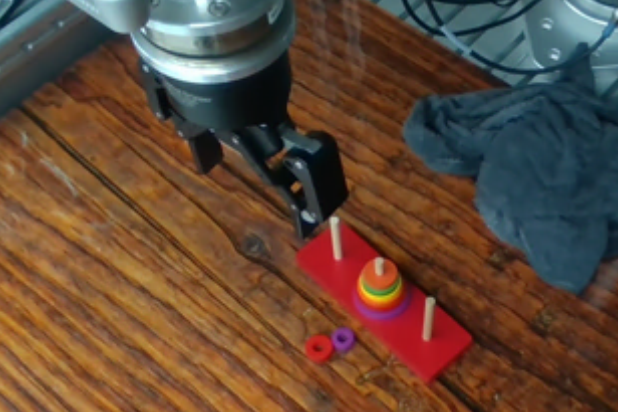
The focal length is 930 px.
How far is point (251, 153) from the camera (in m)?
0.563
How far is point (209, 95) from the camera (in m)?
0.506
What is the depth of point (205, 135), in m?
0.633
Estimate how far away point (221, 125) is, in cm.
52.7
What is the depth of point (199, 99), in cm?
51.1
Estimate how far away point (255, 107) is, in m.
0.523
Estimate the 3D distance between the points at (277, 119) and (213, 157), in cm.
12.8
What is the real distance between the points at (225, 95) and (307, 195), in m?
0.084
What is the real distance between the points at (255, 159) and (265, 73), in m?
0.069
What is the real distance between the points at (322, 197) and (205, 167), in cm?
13.0
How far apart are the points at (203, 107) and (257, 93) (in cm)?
3.1
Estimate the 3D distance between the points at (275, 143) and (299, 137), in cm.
1.6
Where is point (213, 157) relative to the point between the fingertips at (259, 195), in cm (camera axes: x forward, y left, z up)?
0.7, 3.4, 2.8
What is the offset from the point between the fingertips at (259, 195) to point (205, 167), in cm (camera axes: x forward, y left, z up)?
0.6, 3.9, 2.0
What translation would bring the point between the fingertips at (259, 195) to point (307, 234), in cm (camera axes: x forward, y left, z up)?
-2.5, -3.7, -2.8
